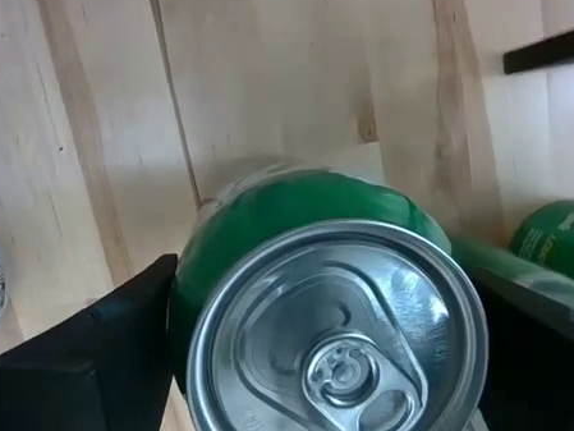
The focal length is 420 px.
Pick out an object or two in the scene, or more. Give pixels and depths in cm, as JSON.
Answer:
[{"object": "green Sprite can", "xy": [326, 302], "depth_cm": 7.3}]

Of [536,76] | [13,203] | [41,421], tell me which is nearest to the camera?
[41,421]

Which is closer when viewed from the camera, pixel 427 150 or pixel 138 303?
pixel 138 303

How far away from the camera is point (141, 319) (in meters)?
0.074

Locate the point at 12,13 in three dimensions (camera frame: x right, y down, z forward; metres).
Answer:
(-0.109, -0.080, 0.161)

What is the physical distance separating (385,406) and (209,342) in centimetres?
3.4

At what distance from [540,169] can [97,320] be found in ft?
0.693

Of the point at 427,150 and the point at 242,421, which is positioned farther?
the point at 427,150

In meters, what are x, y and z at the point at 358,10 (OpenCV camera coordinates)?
(0.031, -0.090, 0.180)

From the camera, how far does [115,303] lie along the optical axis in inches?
2.97

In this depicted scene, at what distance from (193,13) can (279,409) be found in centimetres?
15.7

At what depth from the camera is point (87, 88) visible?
0.557 feet

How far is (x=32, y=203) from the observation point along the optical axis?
17.5 cm

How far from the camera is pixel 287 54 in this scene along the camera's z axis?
0.586 feet

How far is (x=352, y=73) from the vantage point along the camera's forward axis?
7.25 inches

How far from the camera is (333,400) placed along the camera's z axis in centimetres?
7.4

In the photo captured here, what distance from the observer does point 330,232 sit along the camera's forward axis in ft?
0.230

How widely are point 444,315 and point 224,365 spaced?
0.132 feet
